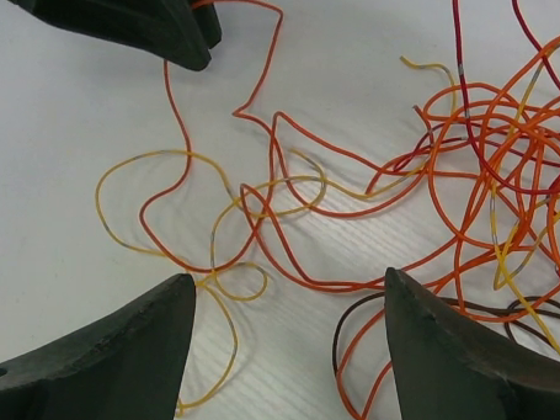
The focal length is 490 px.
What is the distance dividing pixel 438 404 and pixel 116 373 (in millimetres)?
59

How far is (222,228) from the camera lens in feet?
0.81

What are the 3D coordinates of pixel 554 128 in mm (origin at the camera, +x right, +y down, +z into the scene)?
(119, -35, 204)

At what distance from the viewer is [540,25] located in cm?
21.6

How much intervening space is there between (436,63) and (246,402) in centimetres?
18.2

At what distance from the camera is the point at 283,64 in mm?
256

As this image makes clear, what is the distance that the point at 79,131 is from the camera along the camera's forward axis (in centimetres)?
29.2

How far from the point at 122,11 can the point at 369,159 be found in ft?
0.41

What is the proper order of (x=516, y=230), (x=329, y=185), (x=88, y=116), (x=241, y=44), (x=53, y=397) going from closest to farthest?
(x=53, y=397)
(x=516, y=230)
(x=329, y=185)
(x=241, y=44)
(x=88, y=116)

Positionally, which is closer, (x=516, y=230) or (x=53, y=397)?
(x=53, y=397)

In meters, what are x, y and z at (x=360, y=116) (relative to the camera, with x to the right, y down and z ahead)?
(0.039, -0.045, 0.235)

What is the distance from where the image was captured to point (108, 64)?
0.30 meters

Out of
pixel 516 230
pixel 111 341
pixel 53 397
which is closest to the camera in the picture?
pixel 53 397

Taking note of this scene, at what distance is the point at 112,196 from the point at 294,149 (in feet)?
0.35

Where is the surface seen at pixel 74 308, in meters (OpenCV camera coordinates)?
(-0.110, 0.053, 0.265)

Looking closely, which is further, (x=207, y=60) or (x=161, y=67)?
(x=161, y=67)

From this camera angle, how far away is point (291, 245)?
233 millimetres

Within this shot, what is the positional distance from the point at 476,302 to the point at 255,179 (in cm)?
11.9

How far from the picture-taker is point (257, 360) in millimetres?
226

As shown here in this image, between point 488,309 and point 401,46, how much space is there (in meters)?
0.13

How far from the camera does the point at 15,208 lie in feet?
0.97

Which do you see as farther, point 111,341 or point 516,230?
point 516,230

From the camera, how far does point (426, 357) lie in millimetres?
96
